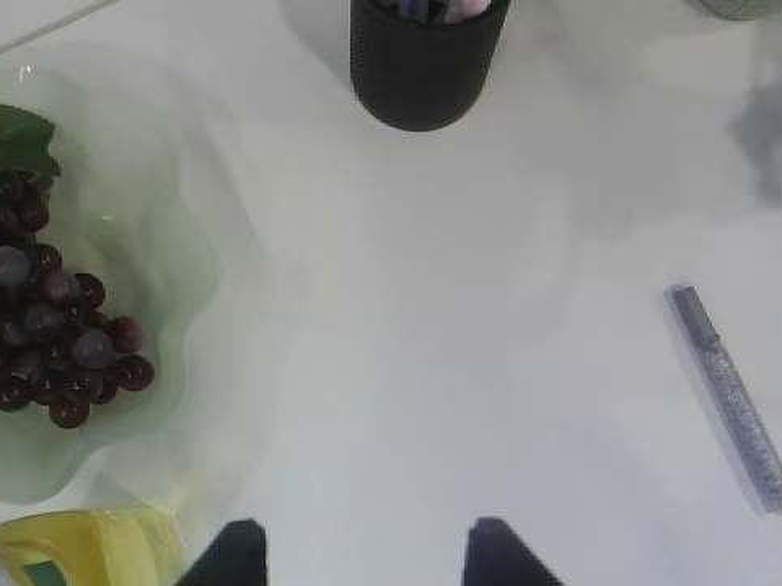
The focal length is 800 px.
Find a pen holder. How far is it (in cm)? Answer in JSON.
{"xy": [417, 74], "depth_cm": 41.0}
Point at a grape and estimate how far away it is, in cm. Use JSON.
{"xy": [92, 350], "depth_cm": 36.9}
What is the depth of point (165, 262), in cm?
43.6
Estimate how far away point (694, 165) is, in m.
0.466
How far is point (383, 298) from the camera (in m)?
0.452
